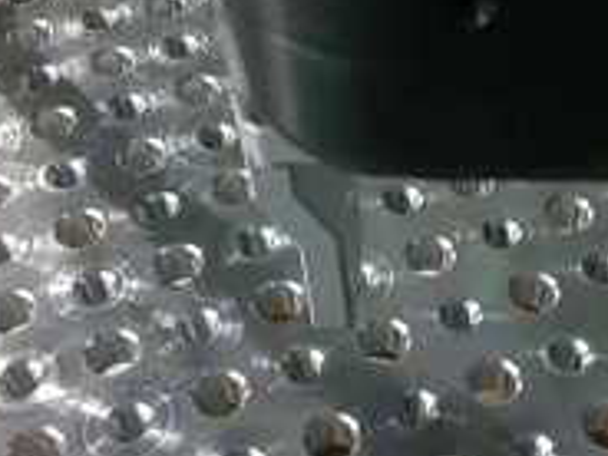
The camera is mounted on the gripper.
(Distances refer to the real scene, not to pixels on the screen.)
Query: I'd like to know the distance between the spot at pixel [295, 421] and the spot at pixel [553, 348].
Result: Approximately 4.5 cm.
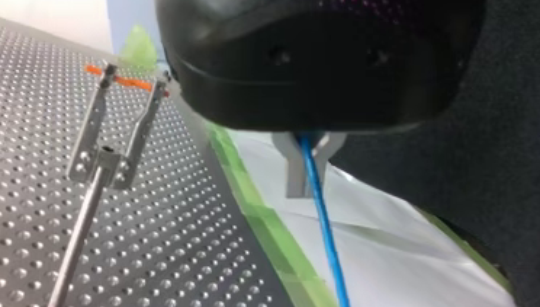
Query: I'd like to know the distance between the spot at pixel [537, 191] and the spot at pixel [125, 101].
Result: Approximately 60.7 cm.
